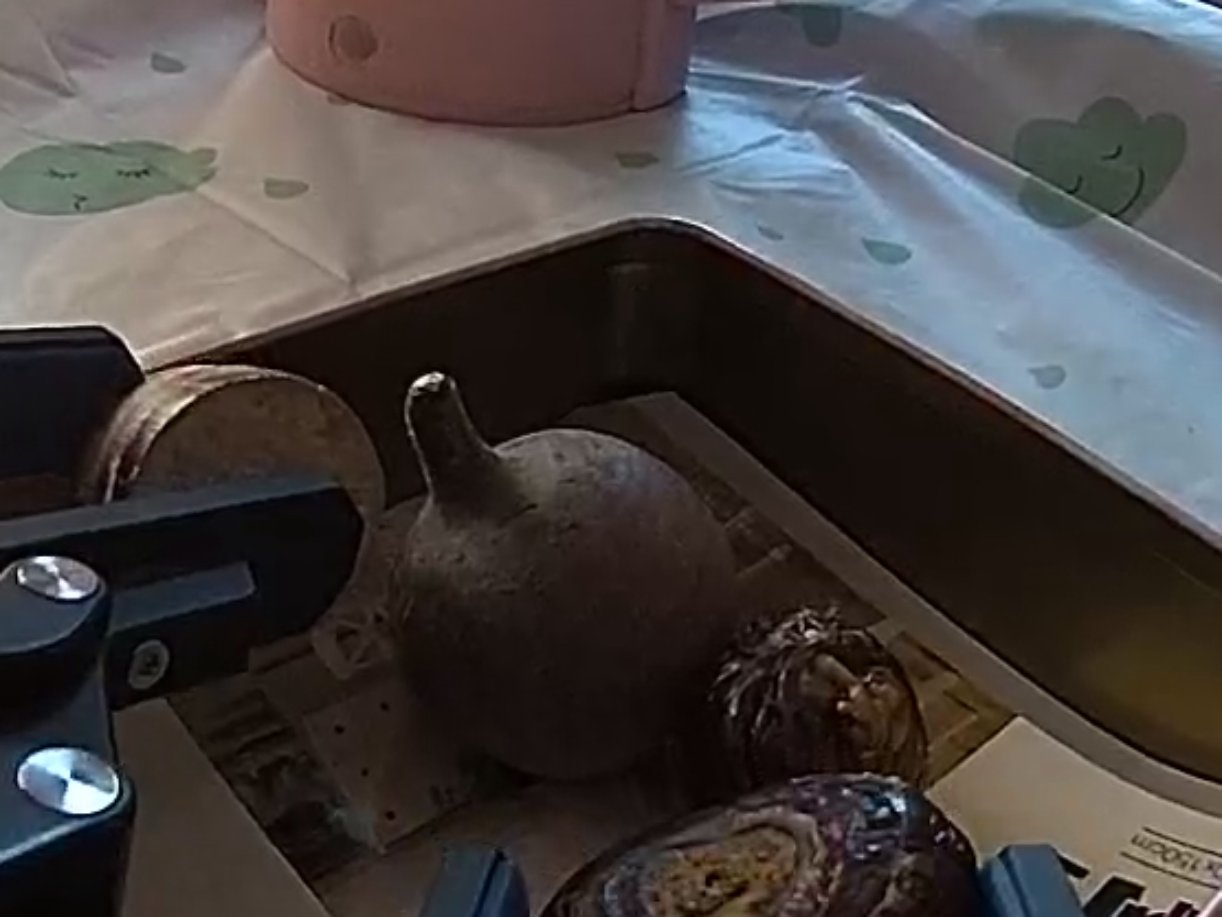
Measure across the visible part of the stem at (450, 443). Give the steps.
True span ≈ 2.0 cm
Opposite edges: (417, 376), (485, 512)
Span in pixels = √((485 - 417)² + (512 - 376)²) = 152 px
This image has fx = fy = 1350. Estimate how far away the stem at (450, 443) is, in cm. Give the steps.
Distance = focal length · true span / span in pixels = 1350 · 2.0 / 152 = 17.8 cm
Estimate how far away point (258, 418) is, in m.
0.14
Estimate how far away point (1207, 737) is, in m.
0.19
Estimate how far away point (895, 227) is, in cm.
34.2
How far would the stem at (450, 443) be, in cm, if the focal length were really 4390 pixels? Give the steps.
Distance = focal length · true span / span in pixels = 4390 · 2.0 / 152 = 57.8 cm
